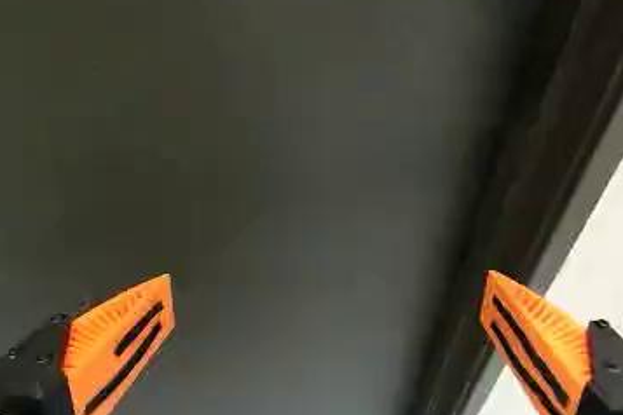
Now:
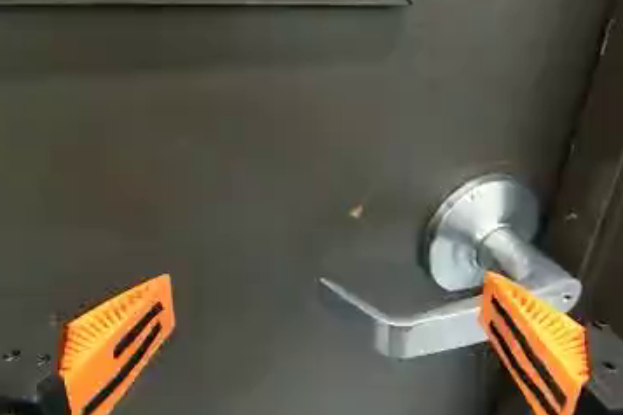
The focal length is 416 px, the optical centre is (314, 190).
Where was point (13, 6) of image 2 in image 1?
out of view
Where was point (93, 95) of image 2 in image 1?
out of view
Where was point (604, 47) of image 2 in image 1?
out of view
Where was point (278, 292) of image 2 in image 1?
out of view
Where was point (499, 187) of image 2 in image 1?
out of view
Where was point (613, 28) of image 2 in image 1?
out of view
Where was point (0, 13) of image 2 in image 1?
out of view
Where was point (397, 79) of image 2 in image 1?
out of view
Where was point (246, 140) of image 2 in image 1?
out of view
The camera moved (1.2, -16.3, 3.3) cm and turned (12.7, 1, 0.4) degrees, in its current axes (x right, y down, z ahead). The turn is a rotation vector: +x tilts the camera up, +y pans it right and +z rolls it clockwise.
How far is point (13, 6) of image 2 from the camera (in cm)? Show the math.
In image 1: out of view, so can't triangulate
Estimated depth ~ 14.9 cm
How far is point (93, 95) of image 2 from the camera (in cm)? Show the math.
In image 1: out of view, so can't triangulate
Estimated depth ~ 17.0 cm
